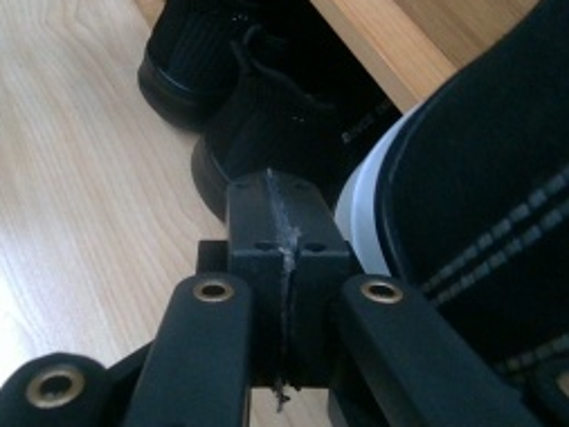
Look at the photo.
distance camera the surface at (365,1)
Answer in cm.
17
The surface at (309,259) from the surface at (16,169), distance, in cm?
31
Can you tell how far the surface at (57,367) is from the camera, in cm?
6
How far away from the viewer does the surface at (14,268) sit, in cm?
29
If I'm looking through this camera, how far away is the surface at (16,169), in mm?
323
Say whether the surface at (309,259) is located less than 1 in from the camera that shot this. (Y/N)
N
